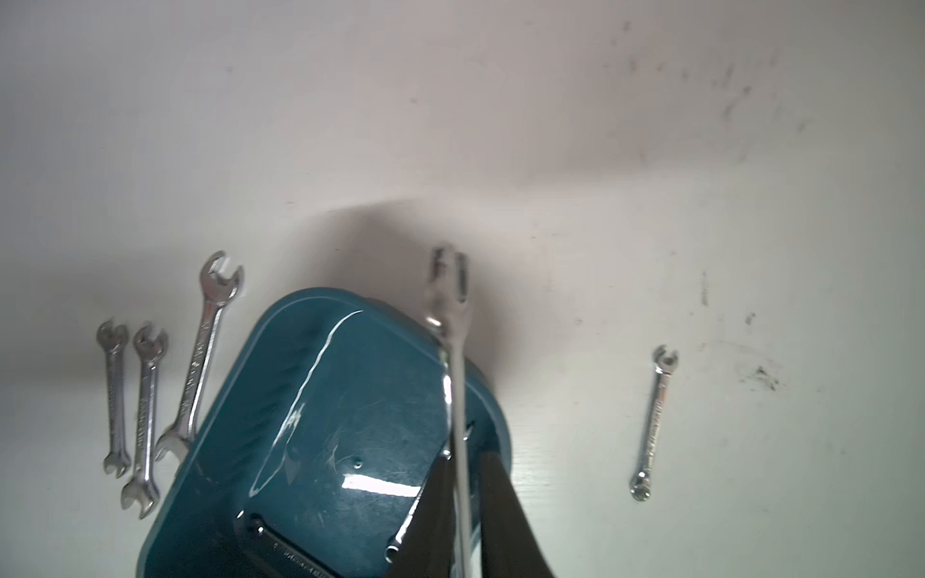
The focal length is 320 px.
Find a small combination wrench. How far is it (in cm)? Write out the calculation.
Pixel: (666, 360)
Edge pixels: (639, 501), (667, 353)
Size in the image = sqrt((667 - 639)^2 + (501 - 353)^2) = 151 px
Actual size: about 10.0 cm
Depth = focal length * actual size / size in the image = 320 * 10.0 / 151 = 21.2 cm
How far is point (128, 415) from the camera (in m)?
0.27
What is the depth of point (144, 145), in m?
0.26
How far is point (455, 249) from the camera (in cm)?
23.6
